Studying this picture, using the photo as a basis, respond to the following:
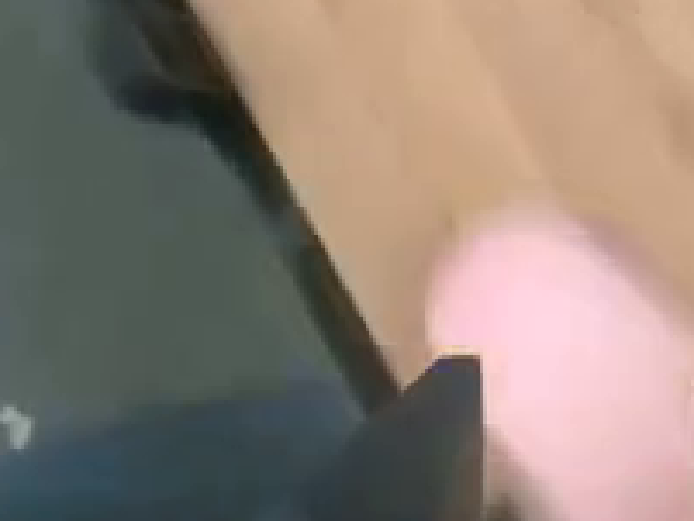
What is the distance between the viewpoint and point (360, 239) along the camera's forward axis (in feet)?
1.58

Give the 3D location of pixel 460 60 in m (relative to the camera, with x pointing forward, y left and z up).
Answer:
(0.455, -0.048, 0.082)

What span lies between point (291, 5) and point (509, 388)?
20.0 centimetres

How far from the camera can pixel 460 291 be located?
0.42 m

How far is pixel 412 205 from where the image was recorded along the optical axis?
46.7 cm

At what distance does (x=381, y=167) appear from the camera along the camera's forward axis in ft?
1.56

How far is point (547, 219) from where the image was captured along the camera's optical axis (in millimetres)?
433

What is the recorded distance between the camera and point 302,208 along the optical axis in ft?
1.64

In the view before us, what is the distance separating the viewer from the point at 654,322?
1.317ft

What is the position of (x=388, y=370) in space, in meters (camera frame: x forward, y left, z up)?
(0.475, -0.019, -0.046)

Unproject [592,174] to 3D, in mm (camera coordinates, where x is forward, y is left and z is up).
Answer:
(425, -96, 33)

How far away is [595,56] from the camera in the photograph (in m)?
0.42

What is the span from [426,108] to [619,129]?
0.09m

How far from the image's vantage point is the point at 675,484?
0.40 meters
